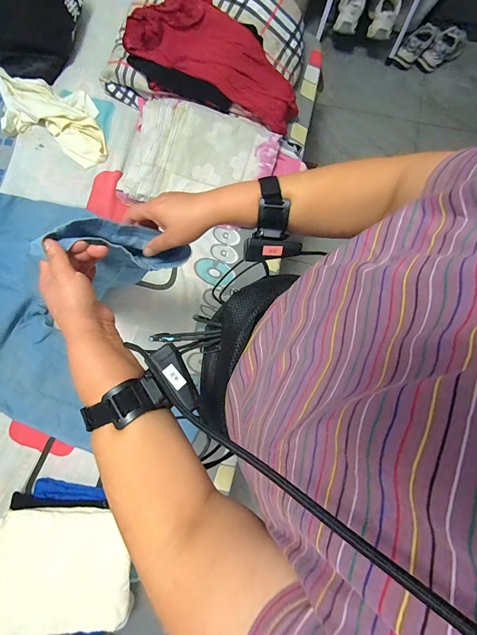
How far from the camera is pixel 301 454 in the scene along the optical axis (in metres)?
0.215

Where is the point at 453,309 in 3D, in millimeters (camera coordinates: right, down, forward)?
(117, -7, 193)

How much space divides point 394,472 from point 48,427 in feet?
2.927

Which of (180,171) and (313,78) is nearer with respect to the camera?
(180,171)

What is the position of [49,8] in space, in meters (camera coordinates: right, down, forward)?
(-0.587, -0.964, 0.839)

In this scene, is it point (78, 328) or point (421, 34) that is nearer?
point (78, 328)

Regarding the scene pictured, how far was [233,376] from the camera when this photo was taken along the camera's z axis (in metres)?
0.376

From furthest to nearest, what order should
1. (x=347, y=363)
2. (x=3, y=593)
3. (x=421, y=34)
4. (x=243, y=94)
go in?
(x=421, y=34) > (x=243, y=94) > (x=3, y=593) > (x=347, y=363)

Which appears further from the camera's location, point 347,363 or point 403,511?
point 347,363

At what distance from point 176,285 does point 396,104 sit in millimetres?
1589

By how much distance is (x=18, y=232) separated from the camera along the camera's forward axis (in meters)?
0.844

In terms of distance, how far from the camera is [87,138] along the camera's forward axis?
2.972 feet

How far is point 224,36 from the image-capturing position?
78.6 centimetres

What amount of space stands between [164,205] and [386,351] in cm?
29.7

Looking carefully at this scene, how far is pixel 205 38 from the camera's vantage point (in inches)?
30.60

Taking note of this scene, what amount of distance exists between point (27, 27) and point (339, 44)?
159.0 cm

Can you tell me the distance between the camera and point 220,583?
229 millimetres

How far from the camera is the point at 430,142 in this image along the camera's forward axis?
1675 mm

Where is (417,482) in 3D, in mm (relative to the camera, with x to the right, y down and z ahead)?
(75, 68, 158)

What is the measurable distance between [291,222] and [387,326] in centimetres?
20.3

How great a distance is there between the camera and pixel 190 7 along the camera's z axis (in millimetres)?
761

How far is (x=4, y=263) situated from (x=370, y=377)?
1.002m

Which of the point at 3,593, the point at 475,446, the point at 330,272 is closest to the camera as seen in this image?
the point at 475,446
